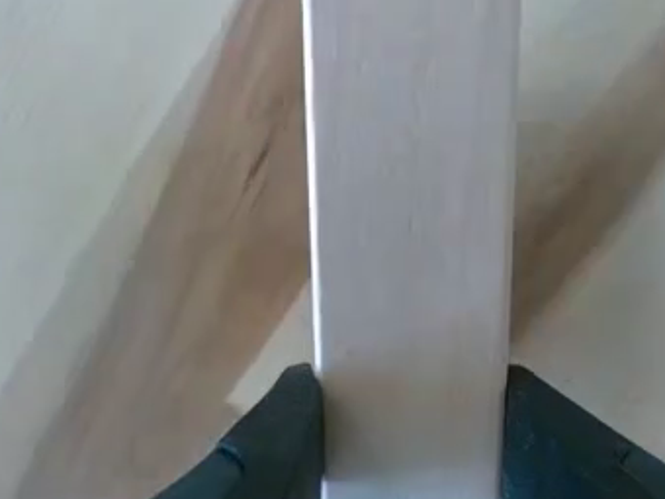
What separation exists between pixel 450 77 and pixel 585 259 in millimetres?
61

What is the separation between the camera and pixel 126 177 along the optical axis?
0.137 metres

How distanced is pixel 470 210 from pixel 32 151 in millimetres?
99

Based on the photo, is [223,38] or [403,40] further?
[223,38]

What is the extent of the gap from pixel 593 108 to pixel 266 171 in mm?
66

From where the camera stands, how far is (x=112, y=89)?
13.5 cm

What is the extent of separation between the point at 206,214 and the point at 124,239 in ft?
0.063

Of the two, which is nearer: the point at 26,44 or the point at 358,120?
the point at 358,120

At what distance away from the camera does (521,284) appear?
0.131 m

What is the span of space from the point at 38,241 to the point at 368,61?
0.299 feet

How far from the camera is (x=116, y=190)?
13.8 centimetres

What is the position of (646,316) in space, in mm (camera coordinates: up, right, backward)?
(-14, 65, -129)

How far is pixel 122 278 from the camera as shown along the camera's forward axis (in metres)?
0.140

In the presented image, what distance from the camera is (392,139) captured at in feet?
0.288

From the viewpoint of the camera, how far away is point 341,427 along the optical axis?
0.093 m

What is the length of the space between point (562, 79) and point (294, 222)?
0.198ft

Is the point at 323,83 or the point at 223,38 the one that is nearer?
the point at 323,83

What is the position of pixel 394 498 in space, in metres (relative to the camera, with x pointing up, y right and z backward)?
(-0.038, 0.009, -0.093)

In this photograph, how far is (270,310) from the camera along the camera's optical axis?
13.8cm

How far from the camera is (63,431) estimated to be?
14.7 centimetres

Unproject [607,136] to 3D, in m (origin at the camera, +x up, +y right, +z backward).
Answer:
(0.022, 0.054, -0.125)
